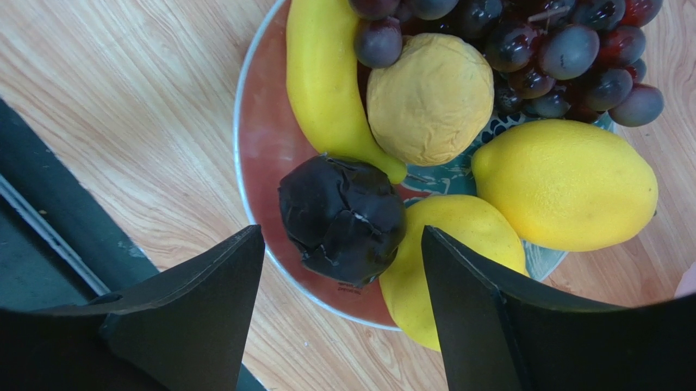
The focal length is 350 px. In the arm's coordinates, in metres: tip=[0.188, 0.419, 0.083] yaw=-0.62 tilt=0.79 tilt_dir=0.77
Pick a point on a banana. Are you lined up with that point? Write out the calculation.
Banana: at (322, 81)
Going straight down, the gripper lands at: (342, 234)
Error right in the picture: about -0.006 m
Error up in the picture: about 0.065 m
Picture right, in the arm's axes = (cos(yaw), sin(yaw)) = (cos(-0.62), sin(-0.62)) = (0.814, -0.581)
Picture up, in the arm's axes = (-sin(yaw), cos(yaw)) = (0.581, 0.814)
Move = error right * picture right + error up * picture up = -0.006 * (0.814, -0.581) + 0.065 * (0.581, 0.814) = (0.033, 0.056) m
Target = tip + move = (0.188, 0.419) + (0.033, 0.056) = (0.221, 0.475) m
Distance to move = sqrt(0.033^2 + 0.056^2) = 0.065 m
Lined up (within 0.02 m)? 0.065 >= 0.02, so no
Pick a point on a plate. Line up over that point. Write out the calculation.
Plate: at (266, 146)
Going straight down, the gripper lands at: (342, 234)
Error right in the picture: about -0.032 m
Error up in the picture: about 0.038 m
Picture right, in the arm's axes = (cos(yaw), sin(yaw)) = (cos(-0.62), sin(-0.62)) = (0.814, -0.581)
Picture up, in the arm's axes = (-sin(yaw), cos(yaw)) = (0.581, 0.814)
Move = error right * picture right + error up * picture up = -0.032 * (0.814, -0.581) + 0.038 * (0.581, 0.814) = (-0.004, 0.050) m
Target = tip + move = (0.188, 0.419) + (-0.004, 0.050) = (0.184, 0.469) m
Distance to move = sqrt((-0.004)^2 + 0.050^2) = 0.050 m
Lined up already (within 0.02 m)? 0.050 >= 0.02, so no
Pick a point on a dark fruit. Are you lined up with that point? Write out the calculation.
Dark fruit: at (342, 216)
Going straight down, the gripper lands at: (342, 234)
Error right in the picture: about -0.001 m
Error up in the picture: about 0.009 m
Picture right, in the arm's axes = (cos(yaw), sin(yaw)) = (cos(-0.62), sin(-0.62)) = (0.814, -0.581)
Picture up, in the arm's axes = (-sin(yaw), cos(yaw)) = (0.581, 0.814)
Move = error right * picture right + error up * picture up = -0.001 * (0.814, -0.581) + 0.009 * (0.581, 0.814) = (0.004, 0.008) m
Target = tip + move = (0.188, 0.419) + (0.004, 0.008) = (0.192, 0.427) m
Distance to move = sqrt(0.004^2 + 0.008^2) = 0.009 m
Lined up (within 0.02 m)? 0.009 < 0.02, so yes
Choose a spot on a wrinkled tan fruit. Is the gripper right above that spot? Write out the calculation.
Wrinkled tan fruit: at (428, 98)
Going straight down, the gripper lands at: (342, 234)
Error right in the picture: about 0.036 m
Error up in the picture: about 0.056 m
Picture right, in the arm's axes = (cos(yaw), sin(yaw)) = (cos(-0.62), sin(-0.62)) = (0.814, -0.581)
Picture up, in the arm's axes = (-sin(yaw), cos(yaw)) = (0.581, 0.814)
Move = error right * picture right + error up * picture up = 0.036 * (0.814, -0.581) + 0.056 * (0.581, 0.814) = (0.062, 0.025) m
Target = tip + move = (0.188, 0.419) + (0.062, 0.025) = (0.250, 0.444) m
Distance to move = sqrt(0.062^2 + 0.025^2) = 0.067 m
Lined up (within 0.02 m)? 0.067 >= 0.02, so no
